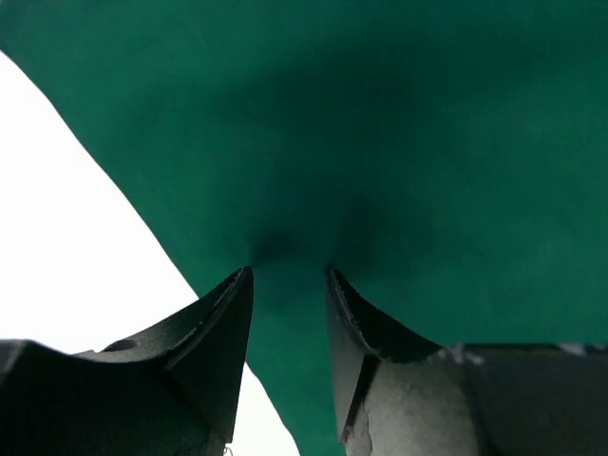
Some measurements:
quick q: the point at (343, 143) under 22cm from the cam? yes
8cm — is the point at (190, 286) closer than that to the camera? no
Which is further off, the point at (376, 15) or the point at (489, 258)? the point at (489, 258)
Tell me the distance from the viewpoint to the point at (255, 336). 17.7cm
I want to know how far the point at (65, 24) is from the point at (489, 258). 16.3cm
Based on this photo, what's the distance between the point at (394, 256) and the point at (255, 336)? 7.9cm
How far is the point at (343, 143) from the point at (376, 15)? 3.8cm
